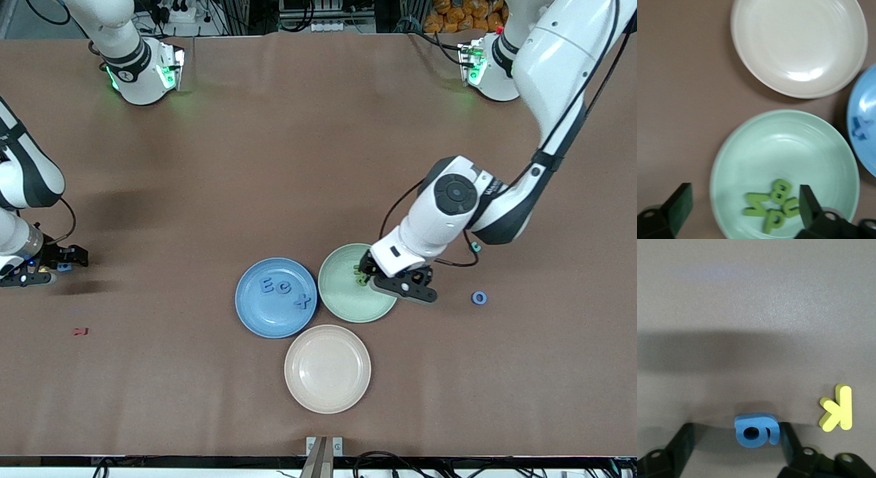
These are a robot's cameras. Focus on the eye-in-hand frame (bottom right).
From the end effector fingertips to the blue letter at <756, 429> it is 3 centimetres.
